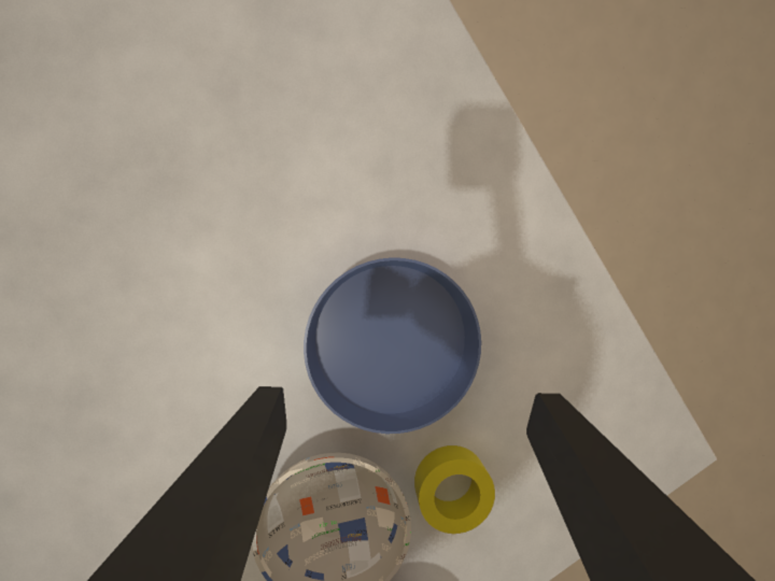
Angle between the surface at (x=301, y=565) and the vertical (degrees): 44
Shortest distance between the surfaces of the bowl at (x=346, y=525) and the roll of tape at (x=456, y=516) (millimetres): 10
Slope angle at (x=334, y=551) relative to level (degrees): 33
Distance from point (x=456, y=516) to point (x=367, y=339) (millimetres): 137
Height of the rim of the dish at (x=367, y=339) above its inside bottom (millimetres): 19
